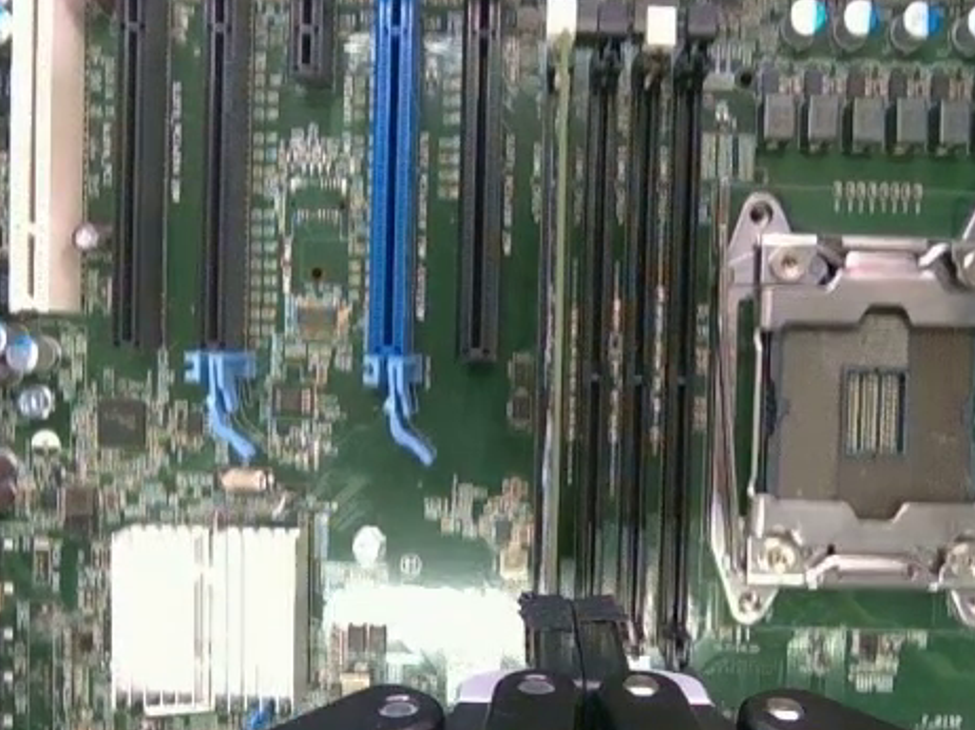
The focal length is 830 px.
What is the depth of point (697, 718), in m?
0.100
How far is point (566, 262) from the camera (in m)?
0.200
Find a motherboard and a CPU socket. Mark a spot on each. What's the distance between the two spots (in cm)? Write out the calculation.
Motherboard: pixel (691, 235), depth ≈ 19.9 cm
CPU socket: pixel (878, 456), depth ≈ 19.9 cm
Offset across the image ≈ 7.0 cm
Depth offset = 19.9 - 19.9 = 0.0 cm
Distance = √(offset across the image² + depth offset²) = √(7.0² + 0.0²) = 7.0 cm
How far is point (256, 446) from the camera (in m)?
0.203
